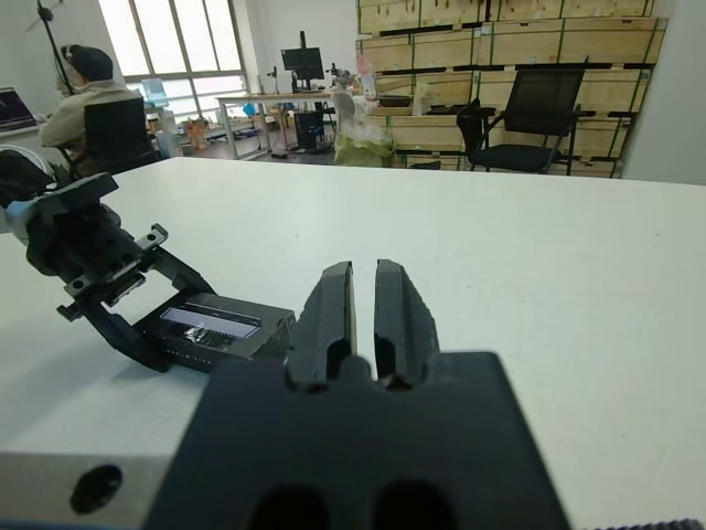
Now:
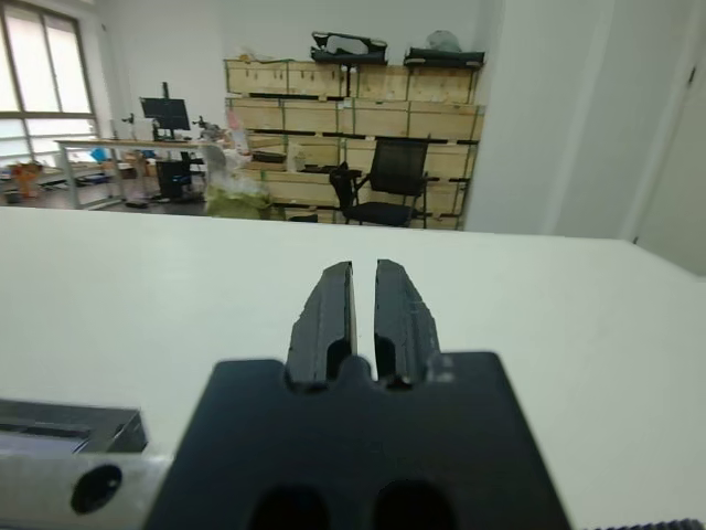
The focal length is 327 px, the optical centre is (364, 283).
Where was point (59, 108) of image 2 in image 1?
[217, 66]
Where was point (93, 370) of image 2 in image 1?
[254, 289]
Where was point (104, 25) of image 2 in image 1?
out of view
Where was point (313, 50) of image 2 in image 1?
out of view
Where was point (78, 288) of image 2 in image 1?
[242, 227]
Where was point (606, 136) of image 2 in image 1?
out of view
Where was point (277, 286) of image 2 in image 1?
[393, 233]
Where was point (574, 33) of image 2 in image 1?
out of view
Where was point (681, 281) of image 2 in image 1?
out of view
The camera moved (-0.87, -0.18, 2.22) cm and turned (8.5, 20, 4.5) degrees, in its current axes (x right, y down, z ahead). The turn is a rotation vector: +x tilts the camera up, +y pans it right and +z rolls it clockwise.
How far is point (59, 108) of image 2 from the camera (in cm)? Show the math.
Same point in image 1: (217, 66)
Lens distortion: too large to triangulate
Depth: about 369.7 cm
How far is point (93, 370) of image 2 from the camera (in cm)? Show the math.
Same point in image 1: (254, 289)
Lens distortion: small
Without the rotation = (254, 289) rotated by (-8.5, -20, -4.5) degrees = (102, 361)
Shift in x = 102 - 93 = 9 px, too small to triangulate
Depth: about 24.8 cm
